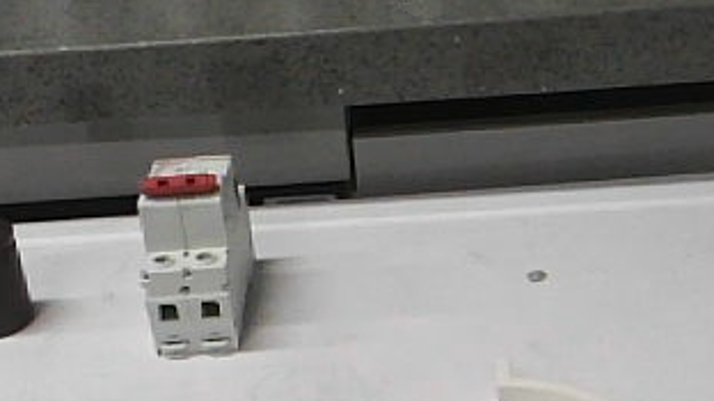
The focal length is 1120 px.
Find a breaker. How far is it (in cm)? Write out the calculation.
Position in the image: (191, 198)
Endpoints: (191, 159), (203, 351)
Size in pixels = √((203 - 191)² + (351 - 159)²) = 192 px
True size ≈ 8.1 cm
Distance = focal length × true size / size in pixels = 1120 × 8.1 / 192 = 47.2 cm
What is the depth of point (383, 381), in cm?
45.0
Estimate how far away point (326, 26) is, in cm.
55.2
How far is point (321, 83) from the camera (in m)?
0.552
